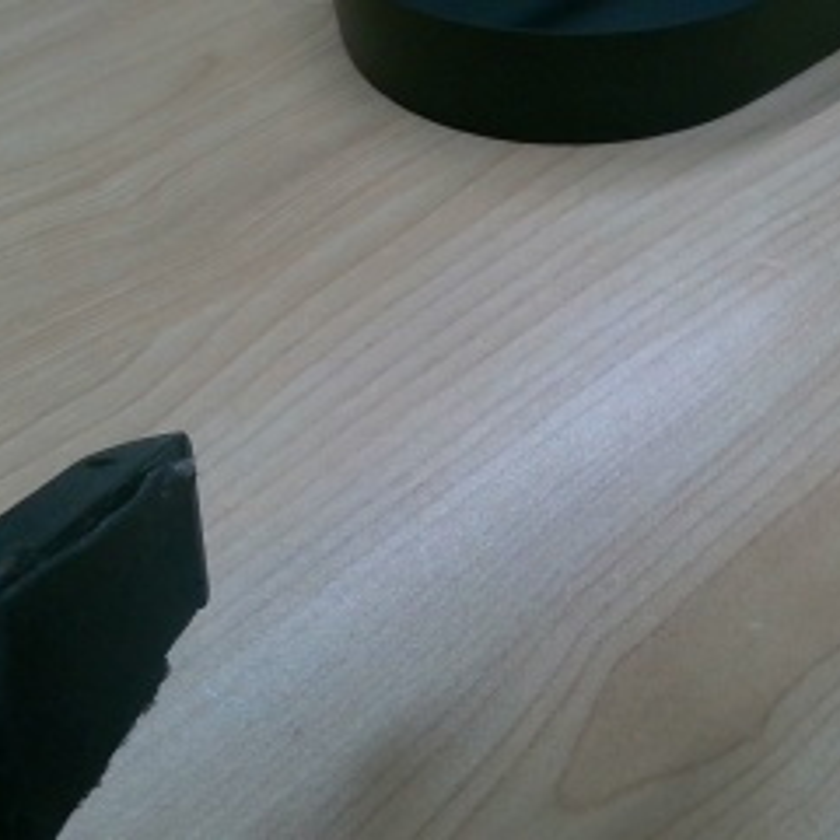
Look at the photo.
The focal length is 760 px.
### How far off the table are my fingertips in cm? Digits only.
3.1

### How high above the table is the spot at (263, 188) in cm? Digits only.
0.0

